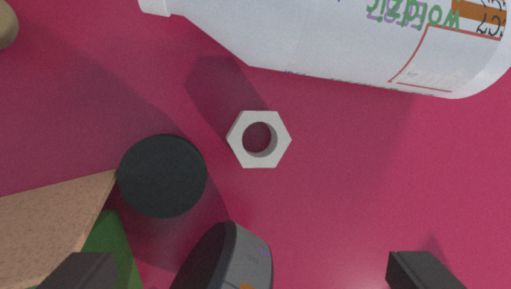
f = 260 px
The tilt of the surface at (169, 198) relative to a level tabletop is 0°.
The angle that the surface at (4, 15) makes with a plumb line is 11°.
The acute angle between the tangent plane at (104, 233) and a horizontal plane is 90°.
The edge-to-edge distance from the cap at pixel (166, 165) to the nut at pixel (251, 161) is 0.021m.
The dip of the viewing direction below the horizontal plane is 79°.
